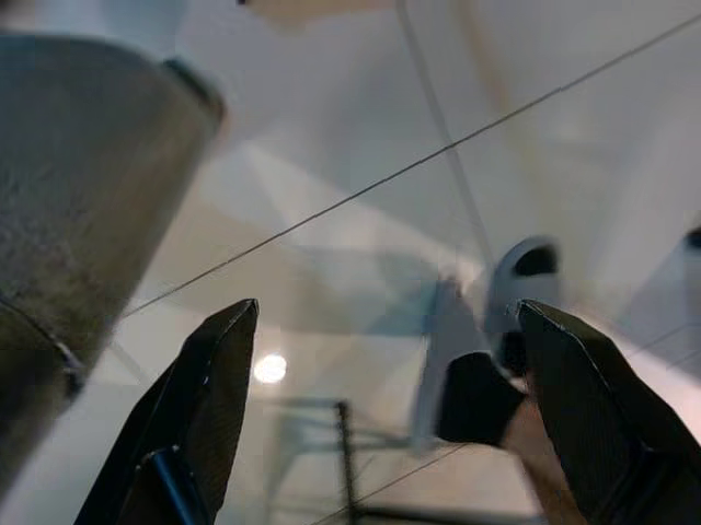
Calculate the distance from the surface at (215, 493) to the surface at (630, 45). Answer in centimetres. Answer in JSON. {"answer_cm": 78.0}
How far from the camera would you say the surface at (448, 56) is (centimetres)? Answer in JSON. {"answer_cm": 58.2}
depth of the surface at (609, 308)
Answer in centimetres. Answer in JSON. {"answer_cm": 83.0}
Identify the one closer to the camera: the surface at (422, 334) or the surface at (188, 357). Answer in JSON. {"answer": "surface at (188, 357)"}
